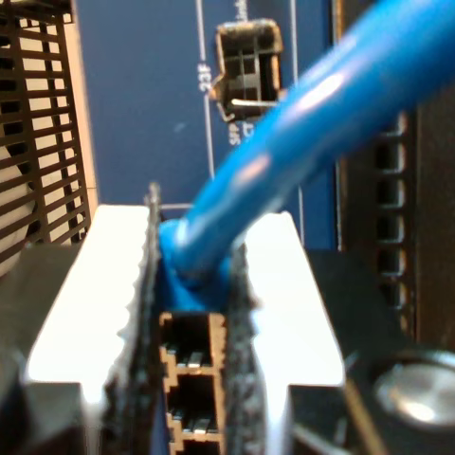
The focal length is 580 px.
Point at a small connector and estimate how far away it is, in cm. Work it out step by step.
Location: (248, 67)
Edge pixels: (244, 119), (248, 22)
Span in pixels = √((248 - 244)² + (119 - 22)²) = 97 px
Actual span ≈ 1.6 cm
Depth = focal length · actual span / span in pixels = 580 · 1.6 / 97 = 9.6 cm
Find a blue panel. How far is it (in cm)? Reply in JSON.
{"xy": [137, 105], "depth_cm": 10.3}
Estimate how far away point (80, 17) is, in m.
0.100
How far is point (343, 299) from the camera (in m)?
0.078
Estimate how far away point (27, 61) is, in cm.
41.8
